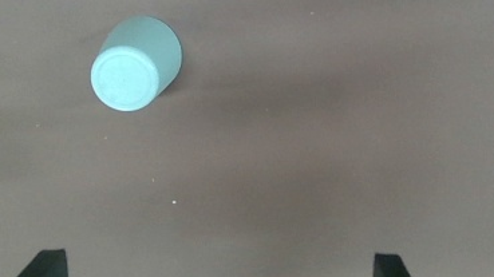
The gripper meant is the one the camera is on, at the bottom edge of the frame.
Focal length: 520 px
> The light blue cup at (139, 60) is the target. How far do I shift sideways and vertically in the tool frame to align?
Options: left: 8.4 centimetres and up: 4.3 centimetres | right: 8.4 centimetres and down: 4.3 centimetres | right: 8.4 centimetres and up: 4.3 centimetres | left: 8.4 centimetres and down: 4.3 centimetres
left: 8.4 centimetres and up: 4.3 centimetres
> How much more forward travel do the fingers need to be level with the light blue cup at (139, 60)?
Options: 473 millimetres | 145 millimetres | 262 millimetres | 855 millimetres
262 millimetres
